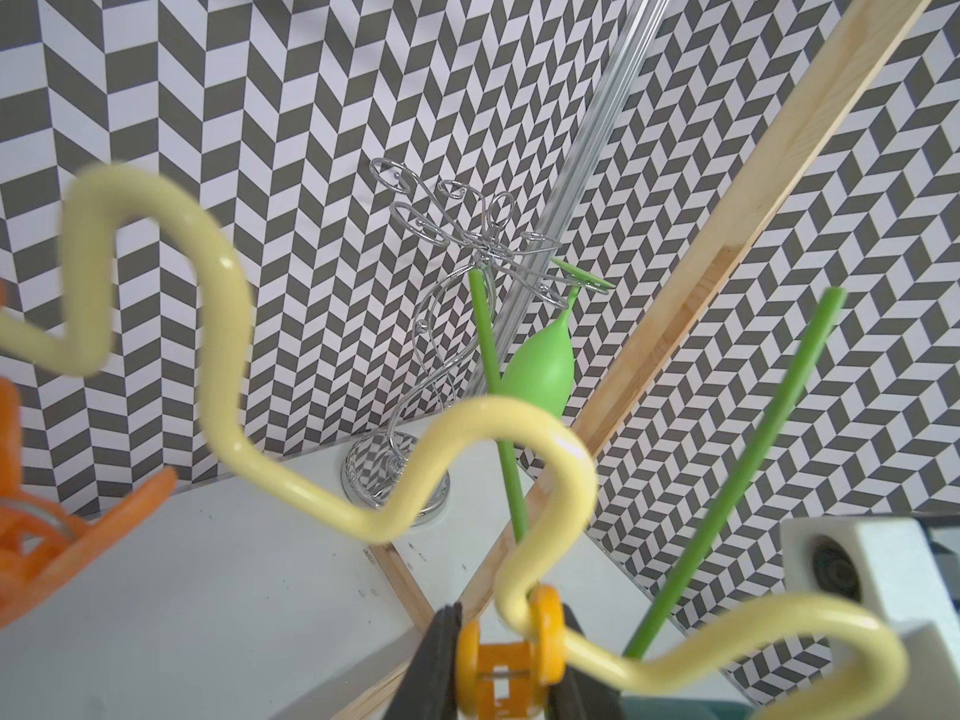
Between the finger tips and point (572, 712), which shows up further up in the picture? the finger tips
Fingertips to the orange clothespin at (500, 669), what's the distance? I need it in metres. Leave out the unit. 0.016
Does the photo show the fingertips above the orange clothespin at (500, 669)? yes
